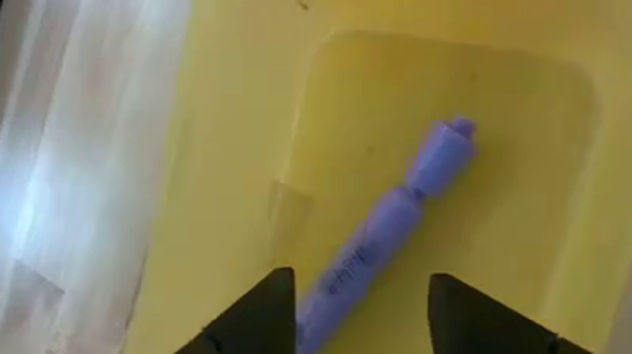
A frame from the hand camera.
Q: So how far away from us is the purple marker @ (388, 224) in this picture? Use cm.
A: 17.3 centimeters
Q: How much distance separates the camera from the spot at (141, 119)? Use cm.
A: 23.1 centimeters
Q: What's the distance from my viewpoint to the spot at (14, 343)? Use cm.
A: 26.2 centimeters
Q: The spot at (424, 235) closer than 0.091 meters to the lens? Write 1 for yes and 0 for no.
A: 0
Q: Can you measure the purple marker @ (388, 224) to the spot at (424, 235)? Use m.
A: 0.017 meters
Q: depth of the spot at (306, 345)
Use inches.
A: 7.1 inches
